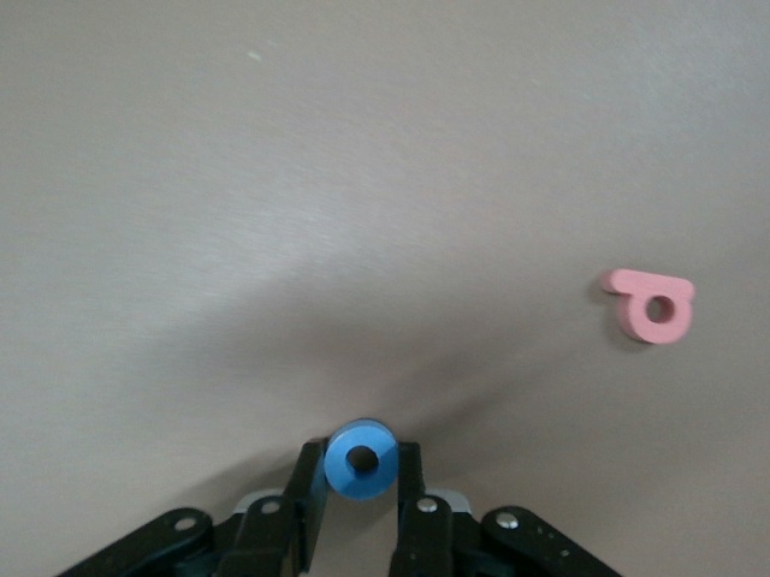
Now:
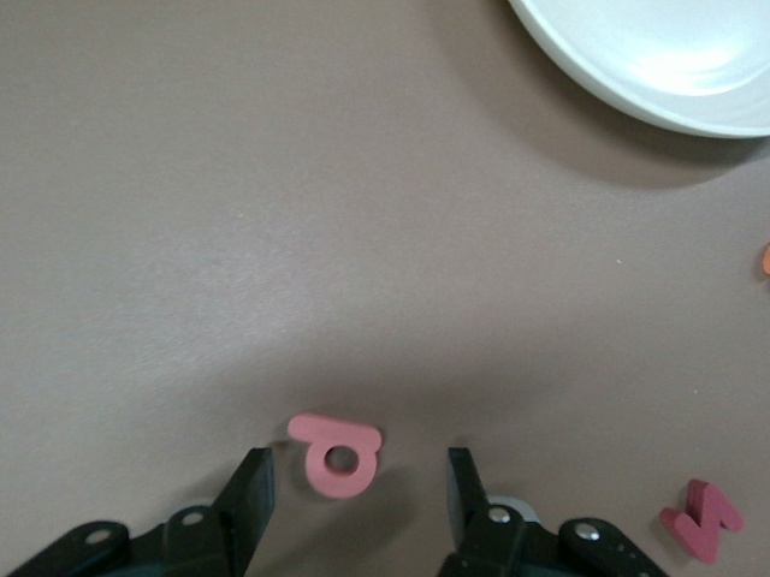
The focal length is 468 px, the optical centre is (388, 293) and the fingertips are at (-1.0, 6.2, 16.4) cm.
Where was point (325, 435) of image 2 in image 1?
[644, 287]
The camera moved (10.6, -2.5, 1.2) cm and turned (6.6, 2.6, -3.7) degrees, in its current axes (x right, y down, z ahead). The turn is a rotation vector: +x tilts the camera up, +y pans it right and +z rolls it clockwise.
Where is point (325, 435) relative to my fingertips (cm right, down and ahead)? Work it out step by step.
Same point in image 1: (644, 287)
Lens distortion: small
With the camera's turn undone = (644, 287) rotated by (-6.6, -2.6, 3.7) degrees = (617, 356)
Shift in x = 617 − 325 = 292 px
Pixels from centre = 617 − 388 = 229 px
Depth = (focal length × move right − pixels from centre × move ahead) ÷ shift = (468 × 10.6 − 229 × 1.2) ÷ 292 = (4960.8 − 274.8) ÷ 292 = 4686 ÷ 292 = 16.0 cm
Right of the camera = (x − centre x) × depth ÷ focal length = (325 − 388) × 16.0 ÷ 468 = -2.2 cm
Down from the camera = (y − centre y) × depth ÷ focal length = (435 − 293) × 16.0 ÷ 468 = 4.9 cm
From the fingertips = (right, down, depth) − fingertips = (-2.2, 4.9, 16.0) − (-1.0, 6.2, 16.4) = (-1.2, -1.3, -0.4) cm
Would the fingertips close on that exact spot? maybe
